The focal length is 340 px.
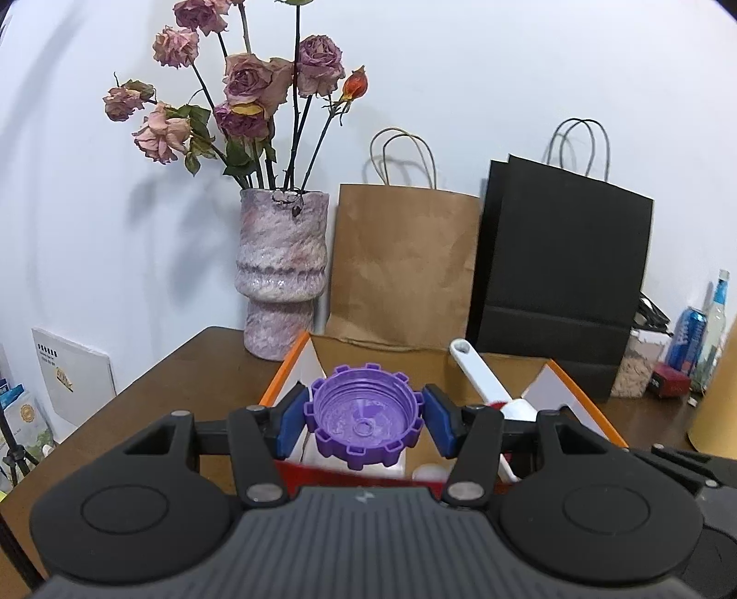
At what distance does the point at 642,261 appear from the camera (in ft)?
1.254

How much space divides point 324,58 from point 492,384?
39.6 cm

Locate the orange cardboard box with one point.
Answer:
[288,376]

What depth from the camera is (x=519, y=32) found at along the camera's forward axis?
15.73 inches

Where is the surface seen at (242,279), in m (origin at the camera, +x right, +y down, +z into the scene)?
(-0.172, -0.039, 0.449)

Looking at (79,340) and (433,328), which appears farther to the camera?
(79,340)

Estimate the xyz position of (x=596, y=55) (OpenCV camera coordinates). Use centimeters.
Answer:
(41.6, -45.8, 38.6)

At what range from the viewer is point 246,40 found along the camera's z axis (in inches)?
12.71

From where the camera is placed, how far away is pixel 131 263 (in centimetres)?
59.9

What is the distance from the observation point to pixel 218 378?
1.382 feet

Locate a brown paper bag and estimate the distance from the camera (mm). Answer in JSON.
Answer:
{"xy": [401, 267], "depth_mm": 476}

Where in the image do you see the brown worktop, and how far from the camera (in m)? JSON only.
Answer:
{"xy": [184, 369], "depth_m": 0.423}

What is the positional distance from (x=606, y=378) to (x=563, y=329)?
126 mm

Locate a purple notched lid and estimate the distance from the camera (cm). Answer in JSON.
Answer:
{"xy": [366, 426], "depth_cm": 14.3}

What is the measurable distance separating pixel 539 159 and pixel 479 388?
1.247ft

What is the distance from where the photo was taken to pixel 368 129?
1.598 feet

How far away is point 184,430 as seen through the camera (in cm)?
8.1

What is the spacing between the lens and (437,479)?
20.7cm

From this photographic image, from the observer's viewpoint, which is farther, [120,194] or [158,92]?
[120,194]

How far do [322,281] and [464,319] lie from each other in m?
0.209

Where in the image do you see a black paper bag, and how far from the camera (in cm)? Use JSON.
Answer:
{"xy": [562, 272], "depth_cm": 41.1}

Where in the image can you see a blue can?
(689, 341)

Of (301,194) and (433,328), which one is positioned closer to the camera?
(301,194)
